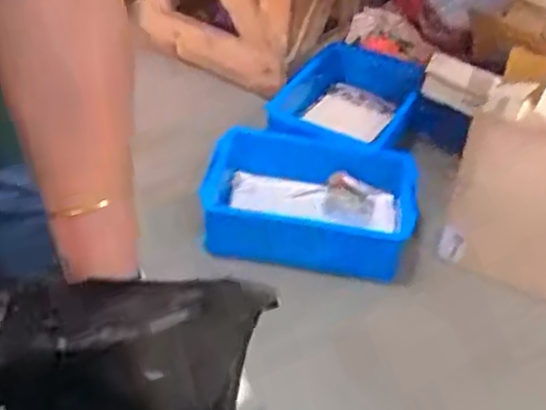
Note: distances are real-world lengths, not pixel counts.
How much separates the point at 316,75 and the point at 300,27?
0.824 feet

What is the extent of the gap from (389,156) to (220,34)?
0.45 m

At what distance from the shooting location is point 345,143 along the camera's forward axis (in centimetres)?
142.5

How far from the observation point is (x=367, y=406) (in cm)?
135.4

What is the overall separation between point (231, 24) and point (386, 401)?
0.81 meters

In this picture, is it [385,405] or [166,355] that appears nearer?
[166,355]

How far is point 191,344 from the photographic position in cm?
48.2

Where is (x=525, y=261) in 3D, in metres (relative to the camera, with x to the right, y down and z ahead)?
(0.410, 0.092, 1.189)

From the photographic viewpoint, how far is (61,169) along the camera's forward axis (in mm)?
460

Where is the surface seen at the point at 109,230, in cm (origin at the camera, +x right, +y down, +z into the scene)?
(-10.5, 1.6, 48.2)

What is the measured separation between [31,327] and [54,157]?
0.420 feet

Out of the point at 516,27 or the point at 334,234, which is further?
the point at 516,27

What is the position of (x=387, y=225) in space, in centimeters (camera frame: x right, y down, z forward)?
(21.2, 3.8, 137.5)

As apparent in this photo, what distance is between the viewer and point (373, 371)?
1412 millimetres

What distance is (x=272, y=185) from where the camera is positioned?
1.40 meters

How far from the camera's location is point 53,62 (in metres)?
0.43

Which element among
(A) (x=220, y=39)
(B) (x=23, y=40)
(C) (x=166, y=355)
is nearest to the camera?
(B) (x=23, y=40)

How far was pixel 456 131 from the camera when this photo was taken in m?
1.57

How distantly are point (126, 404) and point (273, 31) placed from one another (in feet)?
3.62

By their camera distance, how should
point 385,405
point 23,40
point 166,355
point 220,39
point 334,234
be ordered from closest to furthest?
point 23,40 < point 166,355 < point 334,234 < point 385,405 < point 220,39

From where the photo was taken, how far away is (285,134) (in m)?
1.45

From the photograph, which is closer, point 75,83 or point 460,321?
point 75,83

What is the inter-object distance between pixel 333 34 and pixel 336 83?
0.365 ft
